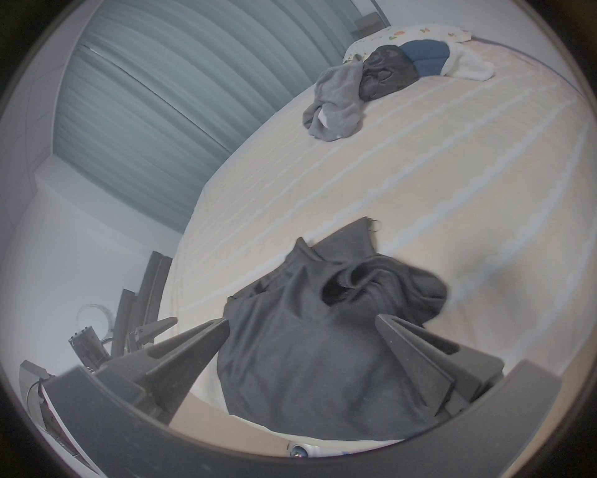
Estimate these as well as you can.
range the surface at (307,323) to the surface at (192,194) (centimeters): 214.3
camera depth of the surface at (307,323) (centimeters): 16.5
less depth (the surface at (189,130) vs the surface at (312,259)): surface at (312,259)
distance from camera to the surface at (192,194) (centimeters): 173.0
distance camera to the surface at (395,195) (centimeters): 18.3
